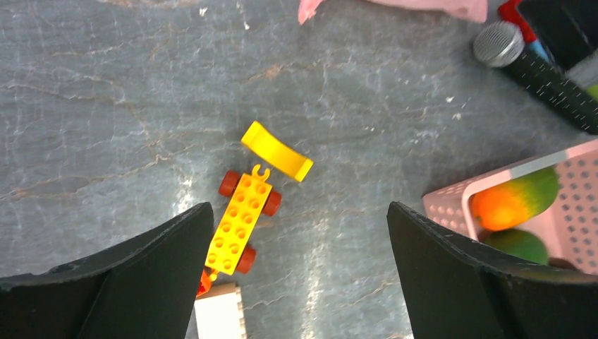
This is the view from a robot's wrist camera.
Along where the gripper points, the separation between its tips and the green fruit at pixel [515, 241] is 0.076m.
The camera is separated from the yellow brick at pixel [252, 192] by 0.302m.
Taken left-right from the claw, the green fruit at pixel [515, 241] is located 0.245m to the right.
